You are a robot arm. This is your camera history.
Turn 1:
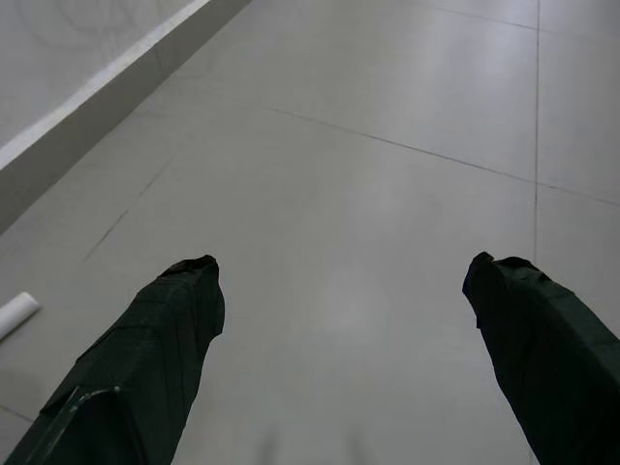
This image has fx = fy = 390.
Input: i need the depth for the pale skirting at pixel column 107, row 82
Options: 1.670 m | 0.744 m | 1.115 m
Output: 0.744 m
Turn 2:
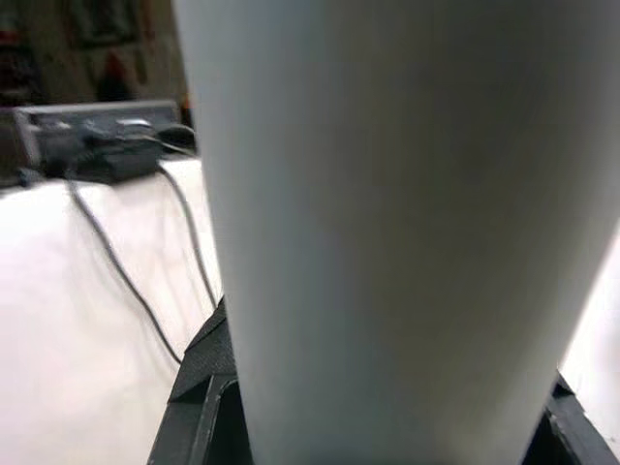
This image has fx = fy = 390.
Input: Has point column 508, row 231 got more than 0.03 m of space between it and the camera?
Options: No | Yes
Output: Yes
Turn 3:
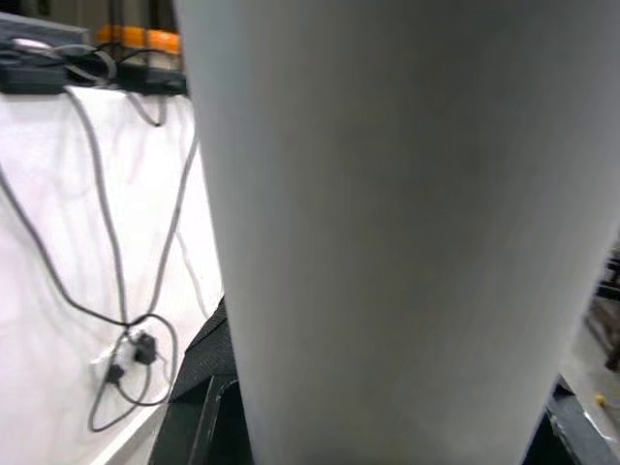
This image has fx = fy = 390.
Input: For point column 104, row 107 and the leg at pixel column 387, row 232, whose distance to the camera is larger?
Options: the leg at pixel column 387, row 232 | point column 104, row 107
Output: point column 104, row 107
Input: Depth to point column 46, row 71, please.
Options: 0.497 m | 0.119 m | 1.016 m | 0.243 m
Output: 0.497 m
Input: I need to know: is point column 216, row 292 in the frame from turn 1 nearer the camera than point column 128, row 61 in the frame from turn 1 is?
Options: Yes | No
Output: Yes
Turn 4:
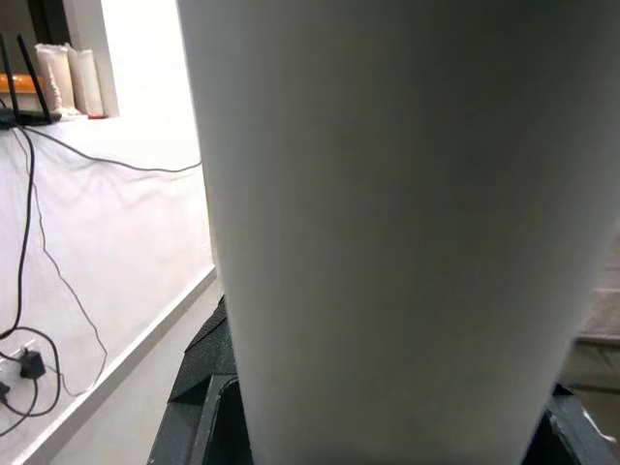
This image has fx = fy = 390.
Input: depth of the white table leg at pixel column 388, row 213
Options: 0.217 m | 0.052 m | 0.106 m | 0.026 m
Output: 0.052 m
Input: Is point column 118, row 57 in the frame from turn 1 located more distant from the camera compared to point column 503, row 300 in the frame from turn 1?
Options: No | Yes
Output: Yes
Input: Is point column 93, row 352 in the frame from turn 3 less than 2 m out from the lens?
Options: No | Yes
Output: Yes
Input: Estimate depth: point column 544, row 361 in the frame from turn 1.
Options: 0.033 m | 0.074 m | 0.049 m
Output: 0.074 m
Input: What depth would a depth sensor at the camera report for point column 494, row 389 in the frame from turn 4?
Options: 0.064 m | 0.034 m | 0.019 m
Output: 0.064 m
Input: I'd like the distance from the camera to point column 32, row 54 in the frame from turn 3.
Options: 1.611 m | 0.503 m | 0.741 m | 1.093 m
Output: 0.503 m
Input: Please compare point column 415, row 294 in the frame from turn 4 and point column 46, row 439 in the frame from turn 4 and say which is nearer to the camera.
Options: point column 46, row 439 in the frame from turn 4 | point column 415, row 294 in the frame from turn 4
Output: point column 415, row 294 in the frame from turn 4
